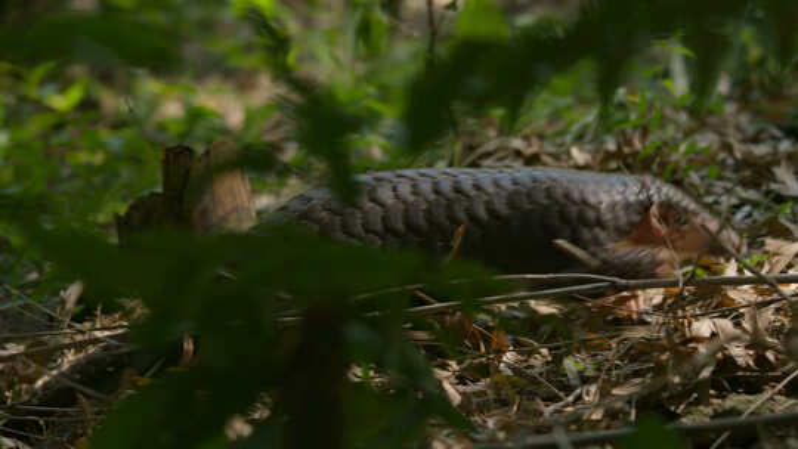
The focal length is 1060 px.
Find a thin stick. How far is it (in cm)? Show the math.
Position in the image: (748, 265)
Endpoints: (701, 225), (791, 302)
Apparent size = √((791 - 701)² + (302 - 225)²) = 118 px
Actual size ≈ 9.8 cm
Depth = focal length × actual size / apparent size = 1060 × 9.8 / 118 = 88.0 cm
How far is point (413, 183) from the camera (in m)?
1.18
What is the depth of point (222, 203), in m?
1.24
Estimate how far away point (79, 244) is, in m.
0.71
